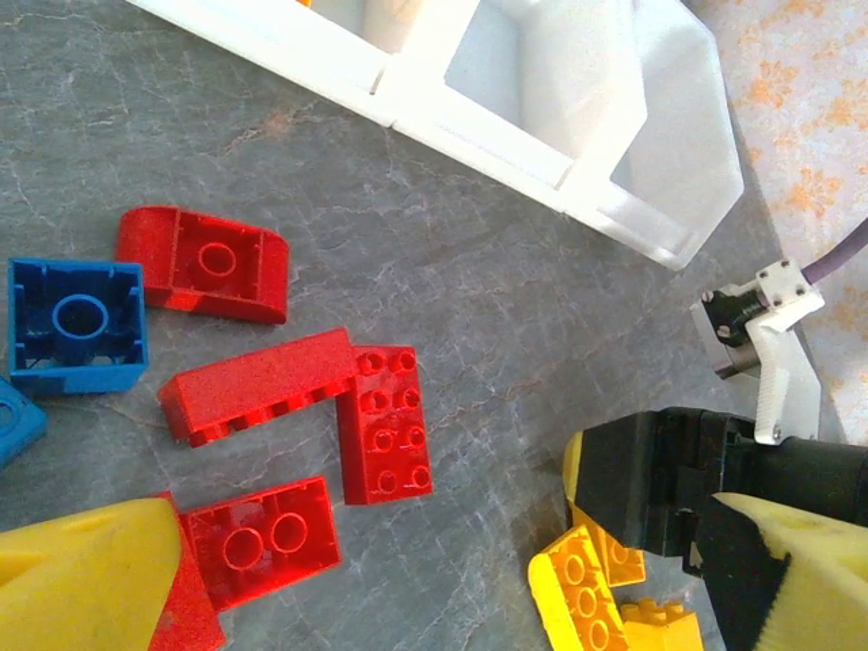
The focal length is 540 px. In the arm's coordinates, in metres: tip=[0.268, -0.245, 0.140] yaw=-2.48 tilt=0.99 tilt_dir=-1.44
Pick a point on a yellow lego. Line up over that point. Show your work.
Yellow lego: pixel (571, 593)
Going straight down, the gripper lands at: (236, 525)
Gap right in the picture ≈ 0.158 m
Gap up in the picture ≈ -0.031 m
Picture right, in the arm's axes = (cos(yaw), sin(yaw)) = (cos(-2.48), sin(-2.48)) = (-0.789, -0.614)
Picture up, in the arm's axes = (-sin(yaw), cos(yaw)) = (0.614, -0.789)
Move = gap right * picture right + gap up * picture up = 0.158 * (-0.789, -0.614) + (-0.031) * (0.614, -0.789) = (-0.144, -0.073) m
Goal = tip + move = (0.268, -0.245) + (-0.144, -0.073) = (0.124, -0.318) m
Distance to move = sqrt((-0.144)^2 + (-0.073)^2) = 0.161 m
Lined up already (within 0.02 m)? 0.161 >= 0.02, so no
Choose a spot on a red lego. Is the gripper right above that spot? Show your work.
Red lego: pixel (206, 265)
Going straight down, the gripper lands at: (236, 525)
Gap right in the picture ≈ -0.021 m
Gap up in the picture ≈ 0.090 m
Picture right, in the arm's axes = (cos(yaw), sin(yaw)) = (cos(-2.48), sin(-2.48)) = (-0.789, -0.614)
Picture up, in the arm's axes = (-sin(yaw), cos(yaw)) = (0.614, -0.789)
Move = gap right * picture right + gap up * picture up = -0.021 * (-0.789, -0.614) + 0.090 * (0.614, -0.789) = (0.072, -0.058) m
Goal = tip + move = (0.268, -0.245) + (0.072, -0.058) = (0.340, -0.303) m
Distance to move = sqrt(0.072^2 + (-0.058)^2) = 0.092 m
Lined up (within 0.02 m)? 0.092 >= 0.02, so no
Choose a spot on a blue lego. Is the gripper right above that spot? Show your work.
Blue lego: pixel (76, 312)
Going straight down, the gripper lands at: (236, 525)
Gap right in the picture ≈ -0.058 m
Gap up in the picture ≈ 0.057 m
Picture right, in the arm's axes = (cos(yaw), sin(yaw)) = (cos(-2.48), sin(-2.48)) = (-0.789, -0.614)
Picture up, in the arm's axes = (-sin(yaw), cos(yaw)) = (0.614, -0.789)
Move = gap right * picture right + gap up * picture up = -0.058 * (-0.789, -0.614) + 0.057 * (0.614, -0.789) = (0.081, -0.009) m
Goal = tip + move = (0.268, -0.245) + (0.081, -0.009) = (0.349, -0.254) m
Distance to move = sqrt(0.081^2 + (-0.009)^2) = 0.081 m
Lined up (within 0.02 m)? 0.081 >= 0.02, so no
